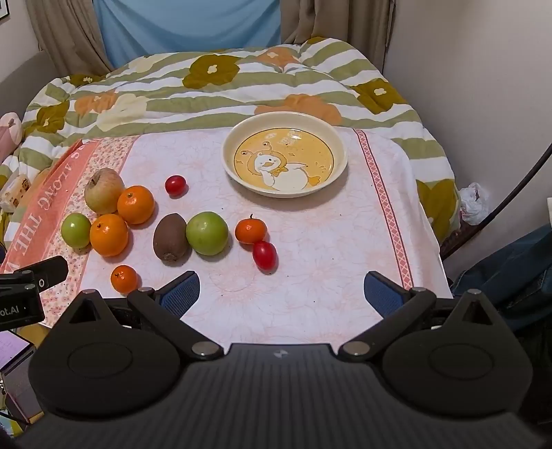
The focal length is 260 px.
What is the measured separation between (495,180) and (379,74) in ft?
2.198

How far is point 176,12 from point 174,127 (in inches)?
39.56

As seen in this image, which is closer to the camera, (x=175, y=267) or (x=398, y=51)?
(x=175, y=267)

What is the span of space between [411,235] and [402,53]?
1.265 m

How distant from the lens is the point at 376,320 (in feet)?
0.902

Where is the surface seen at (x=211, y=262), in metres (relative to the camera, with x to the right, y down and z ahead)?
(-0.088, 0.063, 0.321)

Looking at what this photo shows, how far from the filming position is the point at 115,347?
49mm

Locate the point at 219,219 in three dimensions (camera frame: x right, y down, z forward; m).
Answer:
(-0.074, 0.006, 0.314)

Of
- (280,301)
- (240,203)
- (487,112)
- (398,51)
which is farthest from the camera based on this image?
(398,51)

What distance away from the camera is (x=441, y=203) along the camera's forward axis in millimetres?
636

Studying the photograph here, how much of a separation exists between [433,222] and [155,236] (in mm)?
698

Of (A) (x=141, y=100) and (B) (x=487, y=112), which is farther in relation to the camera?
(A) (x=141, y=100)

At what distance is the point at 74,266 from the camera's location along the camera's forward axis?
30.3 cm

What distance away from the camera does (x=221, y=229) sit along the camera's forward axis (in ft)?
1.015

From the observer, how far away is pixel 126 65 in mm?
1134

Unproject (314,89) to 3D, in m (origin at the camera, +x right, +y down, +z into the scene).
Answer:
(0.128, -0.463, 0.873)

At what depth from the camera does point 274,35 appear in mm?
1327

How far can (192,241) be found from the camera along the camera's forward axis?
11.88 inches

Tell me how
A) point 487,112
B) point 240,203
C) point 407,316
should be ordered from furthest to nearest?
1. point 487,112
2. point 240,203
3. point 407,316

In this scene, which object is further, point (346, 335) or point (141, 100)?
point (141, 100)

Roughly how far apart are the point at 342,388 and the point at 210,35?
1.737 metres

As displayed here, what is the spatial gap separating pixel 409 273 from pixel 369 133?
0.289 metres

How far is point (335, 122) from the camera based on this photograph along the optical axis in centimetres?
78.7
